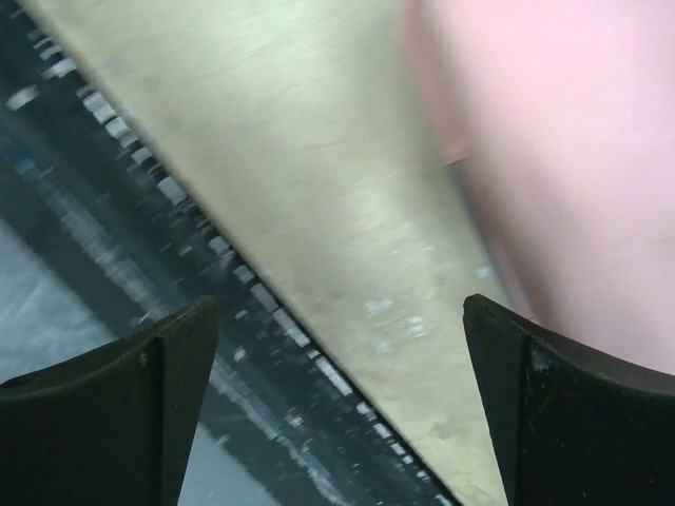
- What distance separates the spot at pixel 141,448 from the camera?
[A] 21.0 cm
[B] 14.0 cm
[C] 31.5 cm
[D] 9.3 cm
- [D]
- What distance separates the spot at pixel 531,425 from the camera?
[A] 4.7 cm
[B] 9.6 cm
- [B]
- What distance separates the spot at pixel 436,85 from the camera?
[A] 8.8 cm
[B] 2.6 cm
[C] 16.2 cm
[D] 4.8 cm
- [C]
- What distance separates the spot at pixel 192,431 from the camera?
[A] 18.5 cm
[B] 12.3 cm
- [B]
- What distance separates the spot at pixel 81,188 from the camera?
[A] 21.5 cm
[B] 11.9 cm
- [A]
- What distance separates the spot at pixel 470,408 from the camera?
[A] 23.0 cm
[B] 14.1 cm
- [A]
